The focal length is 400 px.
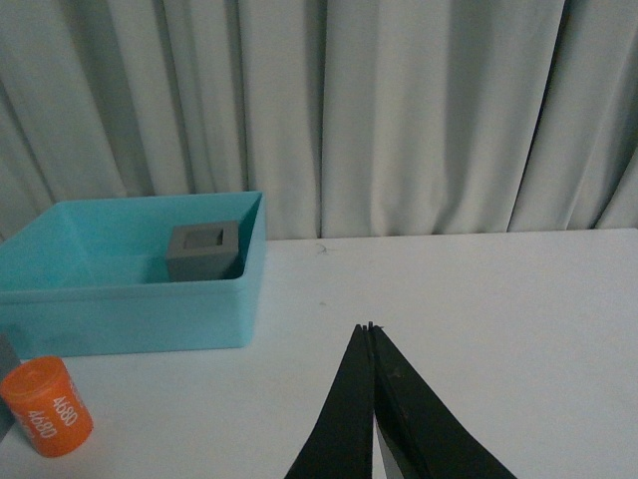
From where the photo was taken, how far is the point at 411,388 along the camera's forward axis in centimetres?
7.5

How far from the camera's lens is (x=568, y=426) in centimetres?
37.0

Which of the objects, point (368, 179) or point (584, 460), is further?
point (368, 179)

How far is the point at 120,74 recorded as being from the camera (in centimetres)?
54.8

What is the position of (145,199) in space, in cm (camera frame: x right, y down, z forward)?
(-26.8, -6.9, 60.6)

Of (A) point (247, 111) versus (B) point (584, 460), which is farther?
(A) point (247, 111)

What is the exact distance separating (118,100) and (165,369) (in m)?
0.39

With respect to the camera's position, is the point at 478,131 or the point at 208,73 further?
the point at 478,131

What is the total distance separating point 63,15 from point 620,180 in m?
0.84

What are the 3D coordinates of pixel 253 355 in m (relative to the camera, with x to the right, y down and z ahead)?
(-0.076, 0.128, 0.456)

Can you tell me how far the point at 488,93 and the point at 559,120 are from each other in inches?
4.52

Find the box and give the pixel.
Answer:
(131,310)

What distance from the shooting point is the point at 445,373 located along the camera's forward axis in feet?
1.41

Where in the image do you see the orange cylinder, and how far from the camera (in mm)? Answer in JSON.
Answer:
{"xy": [45, 405], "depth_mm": 325}

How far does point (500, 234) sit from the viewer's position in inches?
26.70

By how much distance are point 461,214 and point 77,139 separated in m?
0.61

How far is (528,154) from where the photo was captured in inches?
23.89

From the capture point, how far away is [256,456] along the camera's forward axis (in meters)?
0.35

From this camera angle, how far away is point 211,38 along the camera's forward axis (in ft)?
1.65
